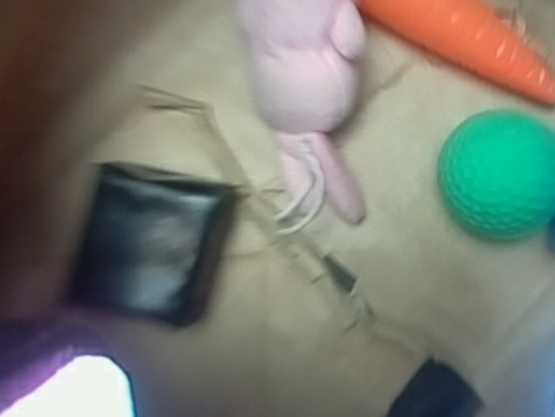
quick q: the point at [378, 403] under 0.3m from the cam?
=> yes
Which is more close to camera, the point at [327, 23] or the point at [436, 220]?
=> Between the point at [327, 23] and the point at [436, 220], the one closer to the camera is the point at [327, 23].
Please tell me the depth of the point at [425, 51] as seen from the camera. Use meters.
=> From the viewpoint of this photo, the point at [425, 51] is 0.201m away.
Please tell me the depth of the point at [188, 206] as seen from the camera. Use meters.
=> The distance between the lens and the point at [188, 206] is 0.186m.
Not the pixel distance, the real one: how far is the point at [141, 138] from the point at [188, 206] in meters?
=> The estimated distance from the point at [188, 206] to the point at [141, 138] is 0.040m.
